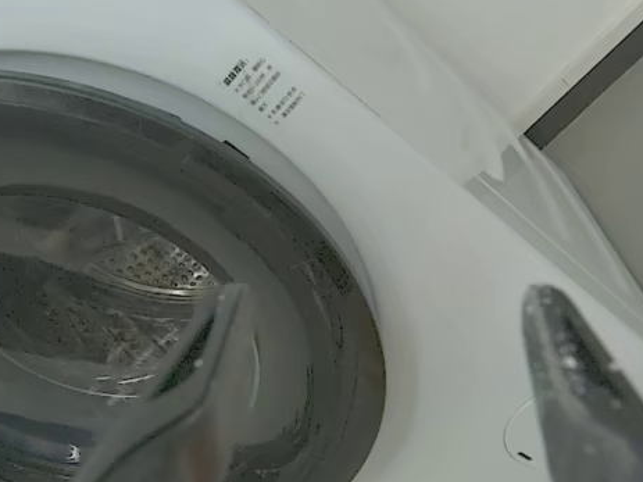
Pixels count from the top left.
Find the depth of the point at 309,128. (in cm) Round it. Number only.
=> 47
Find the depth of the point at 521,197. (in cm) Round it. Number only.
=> 63
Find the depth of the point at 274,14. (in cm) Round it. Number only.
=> 47
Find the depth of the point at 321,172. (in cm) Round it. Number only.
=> 49
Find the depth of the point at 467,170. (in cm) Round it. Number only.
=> 55
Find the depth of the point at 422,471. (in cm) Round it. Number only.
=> 67
